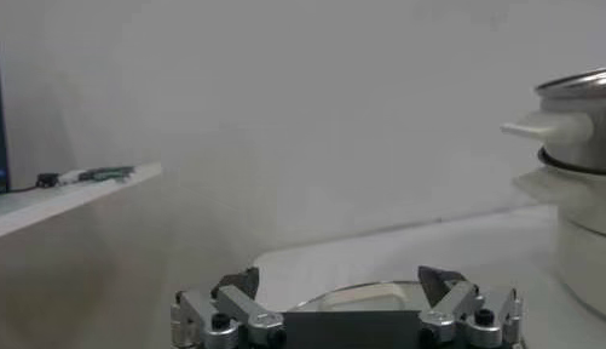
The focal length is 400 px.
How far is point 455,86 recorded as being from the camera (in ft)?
2.16

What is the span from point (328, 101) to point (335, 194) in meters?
0.17

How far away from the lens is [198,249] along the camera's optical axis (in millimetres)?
779

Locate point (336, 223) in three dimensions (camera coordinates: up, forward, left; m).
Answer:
(-0.091, 0.735, -0.063)

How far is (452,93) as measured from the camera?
0.66 m

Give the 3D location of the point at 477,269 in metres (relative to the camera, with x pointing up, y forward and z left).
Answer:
(-0.125, 0.510, -0.229)

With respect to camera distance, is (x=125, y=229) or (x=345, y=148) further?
(x=125, y=229)

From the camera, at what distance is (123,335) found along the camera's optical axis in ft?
2.75

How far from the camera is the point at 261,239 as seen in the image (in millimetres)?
759

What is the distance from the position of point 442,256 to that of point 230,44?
49.0 centimetres

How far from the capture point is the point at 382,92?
676mm

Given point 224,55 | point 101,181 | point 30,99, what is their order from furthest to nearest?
1. point 30,99
2. point 224,55
3. point 101,181

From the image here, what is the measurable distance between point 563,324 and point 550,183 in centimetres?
13.8

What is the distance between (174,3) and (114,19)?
0.12m

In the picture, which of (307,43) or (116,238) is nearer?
(307,43)

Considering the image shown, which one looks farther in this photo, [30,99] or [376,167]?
[30,99]

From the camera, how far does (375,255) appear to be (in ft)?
2.06

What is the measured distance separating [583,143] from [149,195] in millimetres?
694

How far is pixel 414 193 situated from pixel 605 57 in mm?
374

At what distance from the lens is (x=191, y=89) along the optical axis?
2.348 feet

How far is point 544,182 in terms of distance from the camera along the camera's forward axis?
36.7 cm

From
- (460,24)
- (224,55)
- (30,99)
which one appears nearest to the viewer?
(460,24)

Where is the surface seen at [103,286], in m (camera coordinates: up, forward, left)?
(-0.229, 0.822, 0.408)
